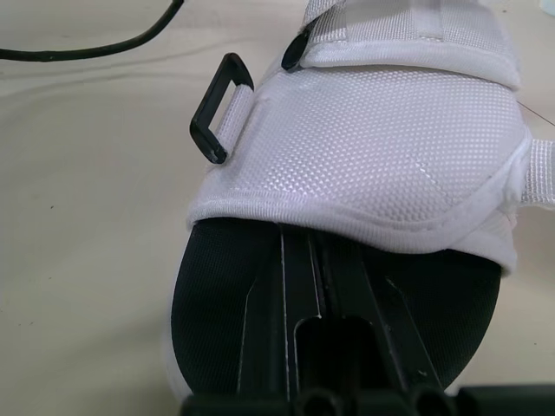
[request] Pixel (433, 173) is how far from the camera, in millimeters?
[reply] Around 75 millimeters.
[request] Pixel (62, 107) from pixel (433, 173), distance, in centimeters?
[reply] Around 16.8 centimeters.
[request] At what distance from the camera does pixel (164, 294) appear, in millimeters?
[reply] Around 103 millimeters.
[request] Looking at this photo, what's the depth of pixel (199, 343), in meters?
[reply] Around 0.080 meters.
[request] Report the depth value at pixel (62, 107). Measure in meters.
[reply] Around 0.161 meters.
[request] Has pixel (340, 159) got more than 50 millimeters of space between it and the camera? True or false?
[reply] True.
